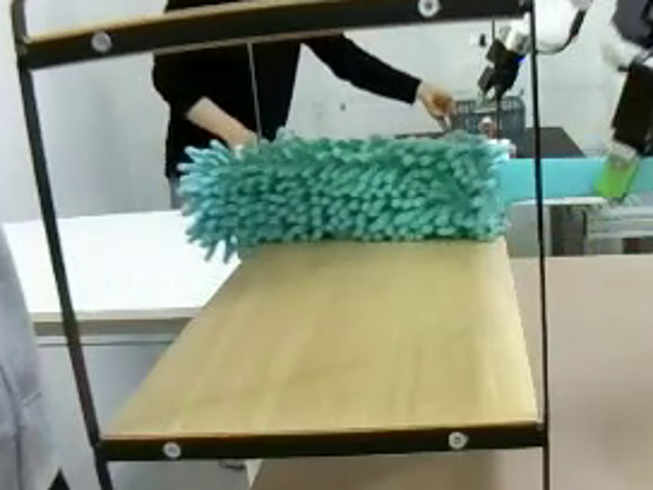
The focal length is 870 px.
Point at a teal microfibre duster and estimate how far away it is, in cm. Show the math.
Pixel: (294, 190)
Edges: (341, 141), (347, 239)
Size in pixels = √((347 − 341)² + (239 − 141)²) = 98 px
Real size ≈ 7.6 cm
Distance from the camera = focal length × real size ÷ size in pixels = 870 × 7.6 ÷ 98 = 67.5 cm
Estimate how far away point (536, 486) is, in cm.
61.0
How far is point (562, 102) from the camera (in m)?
3.32
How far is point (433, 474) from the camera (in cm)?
63.9
